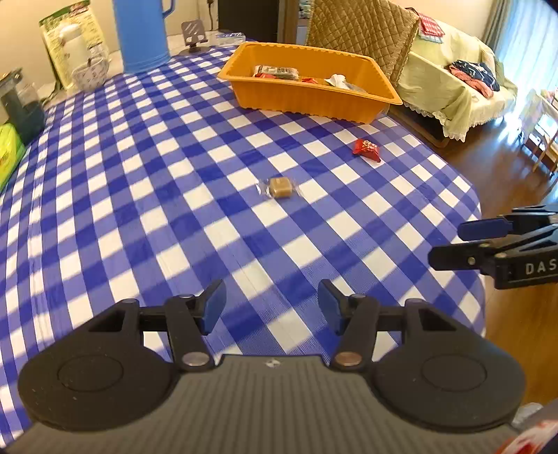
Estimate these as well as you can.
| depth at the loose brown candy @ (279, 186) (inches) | 10.9 |
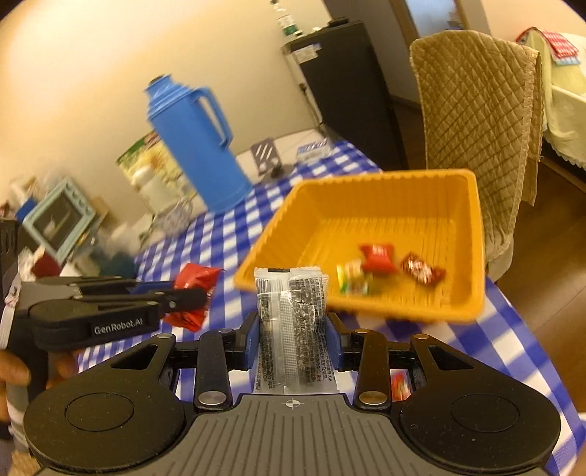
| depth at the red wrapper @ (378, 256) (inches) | 12.2 |
